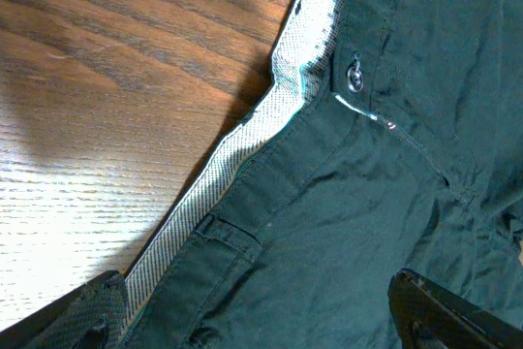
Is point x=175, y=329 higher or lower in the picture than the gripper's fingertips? lower
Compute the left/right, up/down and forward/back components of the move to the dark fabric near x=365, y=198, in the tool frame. right 78 mm, down 44 mm and forward 128 mm
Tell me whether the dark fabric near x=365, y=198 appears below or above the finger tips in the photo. above
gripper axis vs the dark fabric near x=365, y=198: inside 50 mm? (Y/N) N
